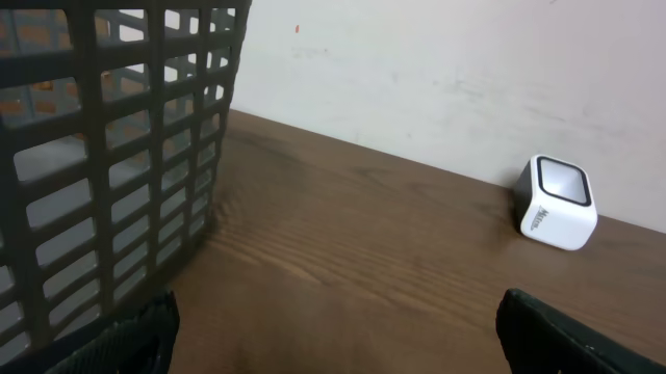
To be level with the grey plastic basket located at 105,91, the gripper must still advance 0.077 metres.
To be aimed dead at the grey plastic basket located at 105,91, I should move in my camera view up.
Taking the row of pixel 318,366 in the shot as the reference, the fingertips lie above it.
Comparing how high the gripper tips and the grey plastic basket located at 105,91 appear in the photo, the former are lower.
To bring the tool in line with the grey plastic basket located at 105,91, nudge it left.
